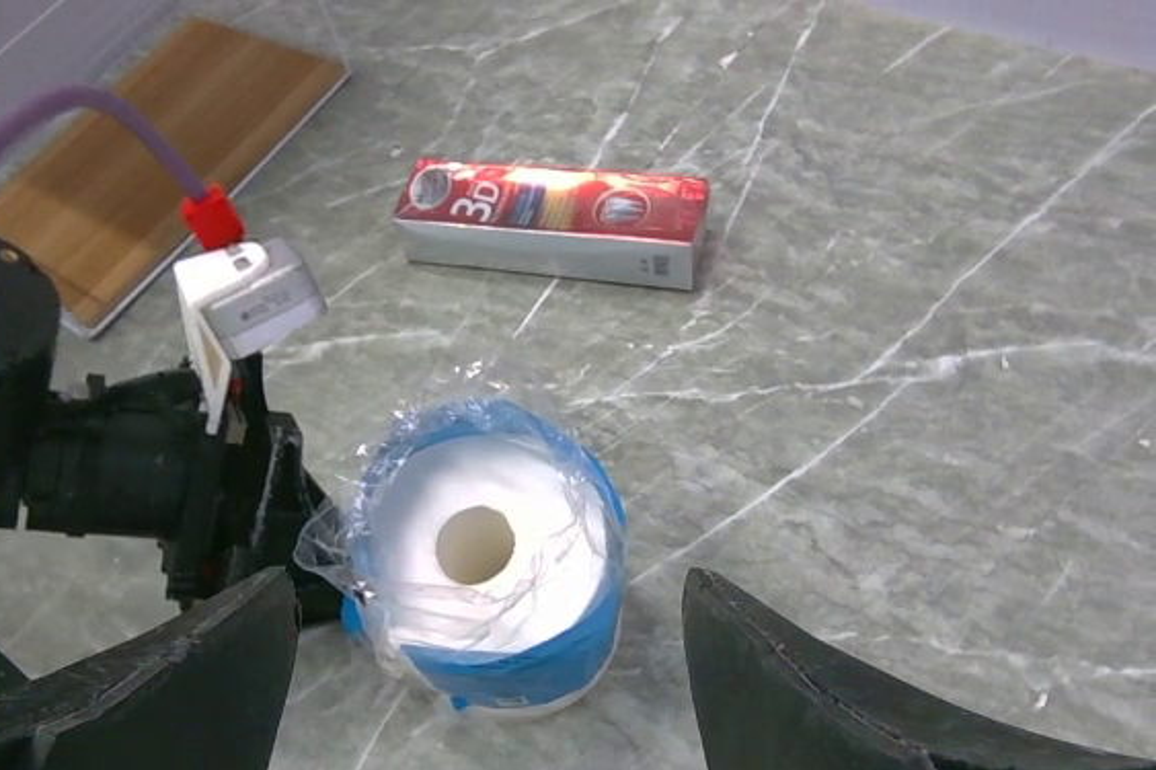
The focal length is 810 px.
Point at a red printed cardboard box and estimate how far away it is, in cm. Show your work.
Pixel: (625, 226)
Endpoints: (397, 210), (702, 234)
Size in pixels = sqrt((702 - 397)^2 + (234 - 210)^2) = 306 px
Real size ≈ 19.7 cm
Depth = focal length * real size / size in pixels = 810 * 19.7 / 306 = 52.1 cm
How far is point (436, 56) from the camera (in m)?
0.650
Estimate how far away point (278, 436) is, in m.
0.307
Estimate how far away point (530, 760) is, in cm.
39.4
